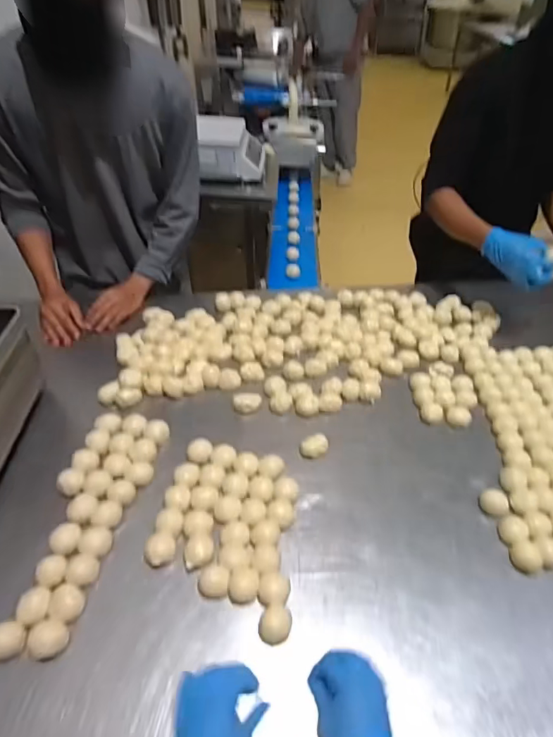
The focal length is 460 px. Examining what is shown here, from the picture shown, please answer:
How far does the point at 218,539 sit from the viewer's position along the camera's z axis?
70.1cm

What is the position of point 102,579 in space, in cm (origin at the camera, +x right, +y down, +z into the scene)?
(-24.5, 30.0, 67.8)

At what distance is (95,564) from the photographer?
2.258ft

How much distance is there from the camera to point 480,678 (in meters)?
0.571

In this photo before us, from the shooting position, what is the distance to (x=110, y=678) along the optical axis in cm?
58.6

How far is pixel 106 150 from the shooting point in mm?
1063

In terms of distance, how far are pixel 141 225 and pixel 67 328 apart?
0.312 metres

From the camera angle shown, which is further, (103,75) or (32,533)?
(103,75)

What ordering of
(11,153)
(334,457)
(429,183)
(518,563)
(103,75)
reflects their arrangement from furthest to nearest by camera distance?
(429,183) > (11,153) > (103,75) > (334,457) > (518,563)

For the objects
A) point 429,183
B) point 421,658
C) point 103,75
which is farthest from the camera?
point 429,183

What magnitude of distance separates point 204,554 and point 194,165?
0.902 meters

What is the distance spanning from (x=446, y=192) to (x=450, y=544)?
808mm

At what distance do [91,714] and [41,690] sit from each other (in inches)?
2.84

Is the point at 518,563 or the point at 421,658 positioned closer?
the point at 421,658

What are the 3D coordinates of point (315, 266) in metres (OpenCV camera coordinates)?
(0.132, -0.332, 1.505)

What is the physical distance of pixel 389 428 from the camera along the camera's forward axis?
87.1 cm

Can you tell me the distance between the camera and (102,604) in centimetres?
65.3

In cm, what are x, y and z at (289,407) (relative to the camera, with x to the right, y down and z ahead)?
(2.8, 7.6, 89.9)

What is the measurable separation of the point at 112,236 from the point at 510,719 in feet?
3.941

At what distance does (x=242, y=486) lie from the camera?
76.5 cm

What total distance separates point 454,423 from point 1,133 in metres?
1.111

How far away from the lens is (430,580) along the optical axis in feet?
2.170

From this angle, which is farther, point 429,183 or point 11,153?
point 429,183
